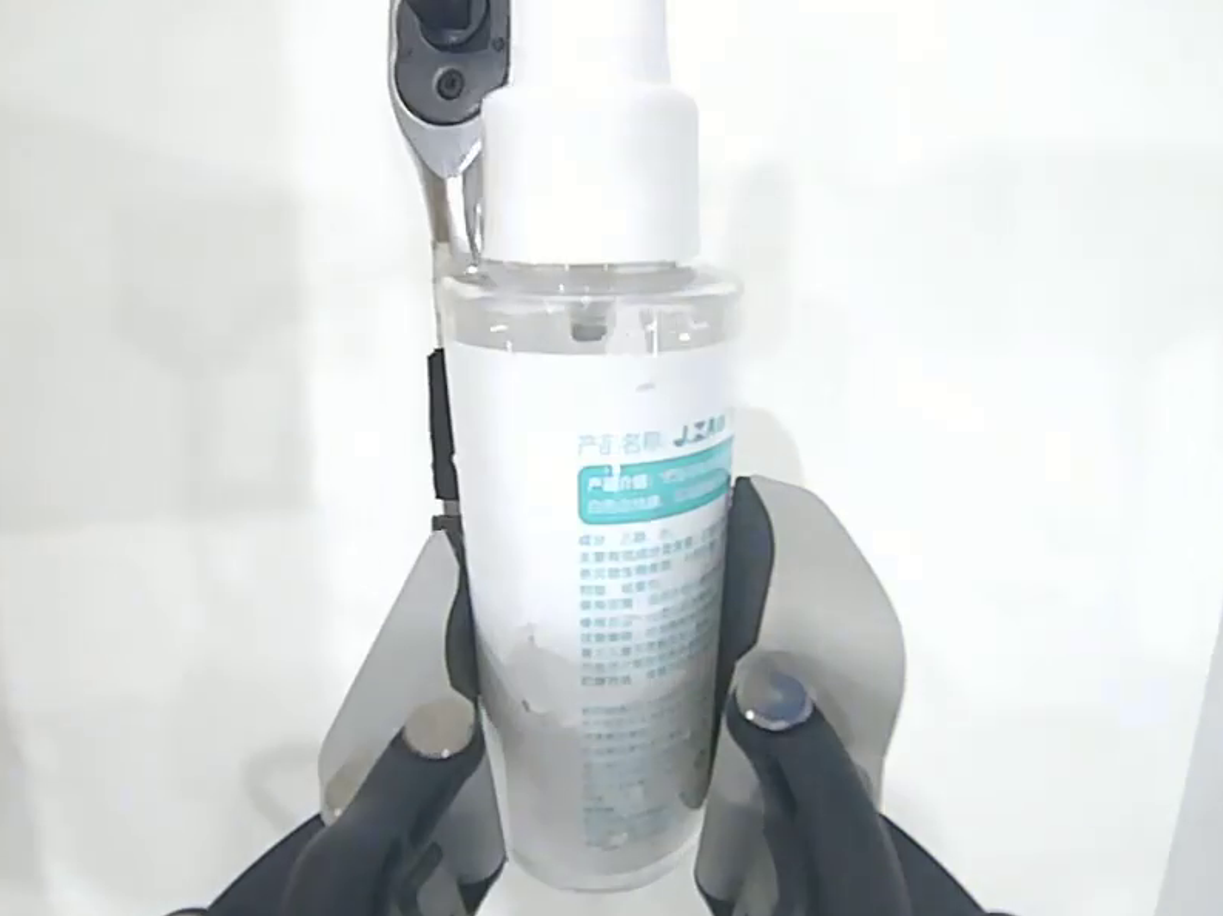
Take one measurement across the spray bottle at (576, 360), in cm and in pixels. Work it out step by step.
Real span ≈ 3.4 cm
Edge pixels: (445, 374), (728, 344)
Span in pixels = sqrt((728 - 445)^2 + (374 - 344)^2) = 285 px
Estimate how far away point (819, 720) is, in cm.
8.4
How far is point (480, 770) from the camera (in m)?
0.084
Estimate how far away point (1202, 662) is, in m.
0.159
